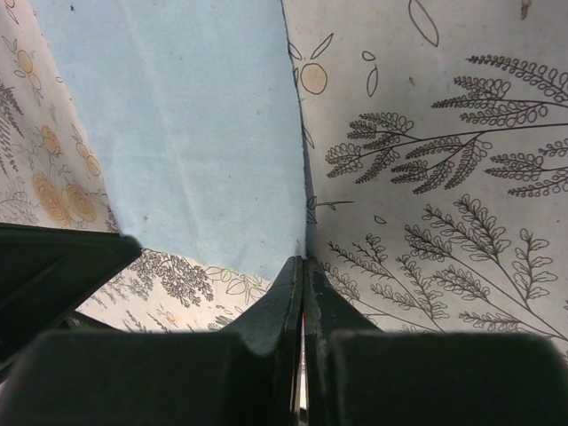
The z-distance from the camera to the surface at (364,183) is 0.121 m.
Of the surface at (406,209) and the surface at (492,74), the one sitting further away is the surface at (406,209).
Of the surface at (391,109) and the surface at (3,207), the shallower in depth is the surface at (391,109).
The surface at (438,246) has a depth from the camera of 0.116 m.
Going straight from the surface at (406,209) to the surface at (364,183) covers 0.016 m.
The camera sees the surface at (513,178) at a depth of 0.095 m.
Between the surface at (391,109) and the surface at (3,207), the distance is 0.351 m.
